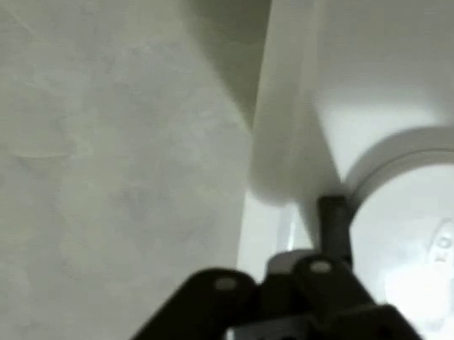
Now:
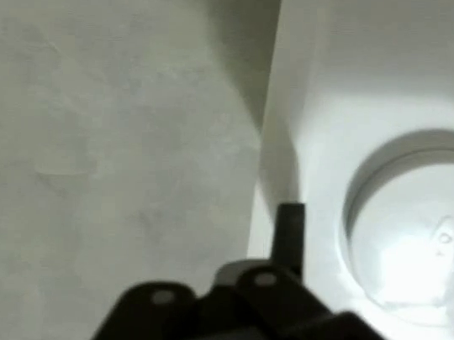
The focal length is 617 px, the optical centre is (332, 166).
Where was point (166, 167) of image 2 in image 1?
[146, 144]
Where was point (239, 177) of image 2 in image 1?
[220, 151]
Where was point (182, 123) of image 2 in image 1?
[160, 99]
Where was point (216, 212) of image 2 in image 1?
[199, 188]
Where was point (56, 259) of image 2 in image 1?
[41, 243]
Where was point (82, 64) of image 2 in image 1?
[54, 43]
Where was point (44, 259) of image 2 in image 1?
[28, 244]
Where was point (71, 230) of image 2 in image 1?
[54, 213]
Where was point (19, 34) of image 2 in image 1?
out of view
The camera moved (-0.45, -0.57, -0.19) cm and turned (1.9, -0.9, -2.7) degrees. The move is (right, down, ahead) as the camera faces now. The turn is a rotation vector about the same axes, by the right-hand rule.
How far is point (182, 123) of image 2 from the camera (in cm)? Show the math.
Match in image 1: (160, 99)
Lens distortion: small
With the camera's turn undone = (160, 99) rotated by (-1.9, 0.9, 2.7) degrees = (174, 112)
Shift in y = 112 - 123 = -11 px
Pixels from centre = 112 - 166 = -54 px
Depth = (focal length * move down - pixels from centre * move ahead) / shift = (617 * (-0.57) - (-54) * (-0.19)) / (-11) = (-351.69 - 10.26) / (-11) = -361.95 / (-11) = 32.9 cm
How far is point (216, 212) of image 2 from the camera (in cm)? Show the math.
Match in image 1: (199, 188)
Lens distortion: small
With the camera's turn undone = (199, 188) rotated by (-1.9, 0.9, 2.7) degrees = (208, 202)
Shift in y = 202 - 212 = -10 px
Pixels from centre = 202 - 166 = 36 px
Depth = (focal length * move down - pixels from centre * move ahead) / shift = (617 * (-0.57) - 36 * (-0.19)) / (-10) = (-351.69 - (-6.84)) / (-10) = -344.85 / (-10) = 34.5 cm
